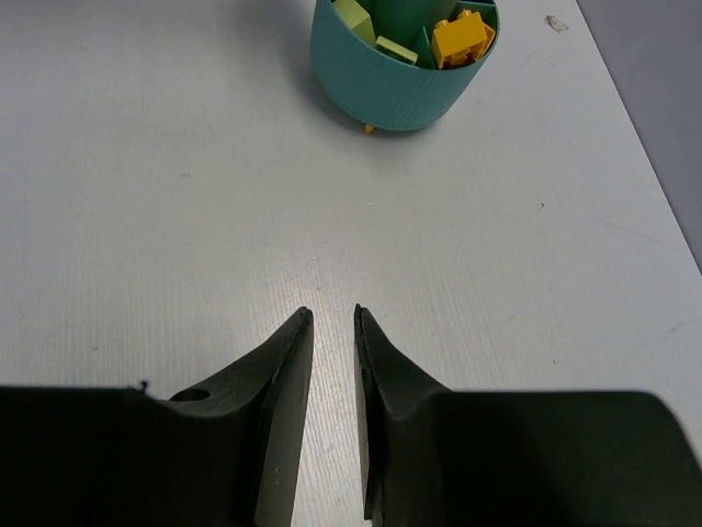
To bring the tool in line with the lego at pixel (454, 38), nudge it right.
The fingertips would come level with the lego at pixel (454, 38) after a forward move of 22 centimetres.
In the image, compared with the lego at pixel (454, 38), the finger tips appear lower.
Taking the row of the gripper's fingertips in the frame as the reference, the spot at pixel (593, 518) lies below it.
